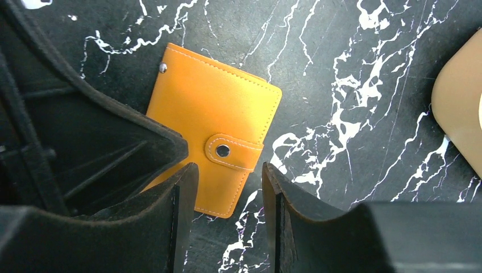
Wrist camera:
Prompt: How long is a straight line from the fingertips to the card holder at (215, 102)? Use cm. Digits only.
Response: 4.3

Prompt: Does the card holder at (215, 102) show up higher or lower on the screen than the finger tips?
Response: higher

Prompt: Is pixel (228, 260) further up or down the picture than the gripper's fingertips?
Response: down

